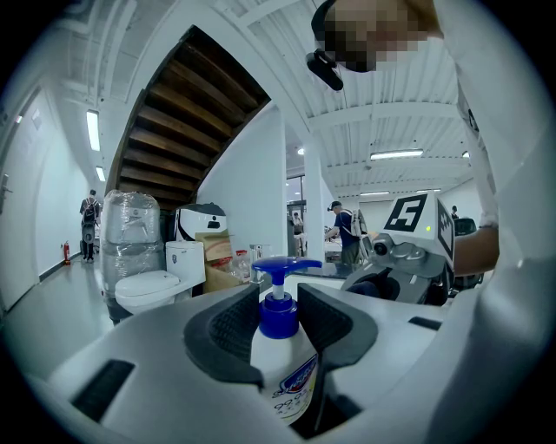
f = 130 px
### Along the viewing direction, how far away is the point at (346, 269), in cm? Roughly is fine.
68cm.

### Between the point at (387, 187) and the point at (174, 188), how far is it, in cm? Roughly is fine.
597cm.

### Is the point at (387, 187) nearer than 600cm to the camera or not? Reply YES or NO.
YES.

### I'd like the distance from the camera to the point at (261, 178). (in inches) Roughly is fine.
57in.

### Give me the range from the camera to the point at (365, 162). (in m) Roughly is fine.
2.95m.

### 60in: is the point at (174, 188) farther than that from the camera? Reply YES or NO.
YES.

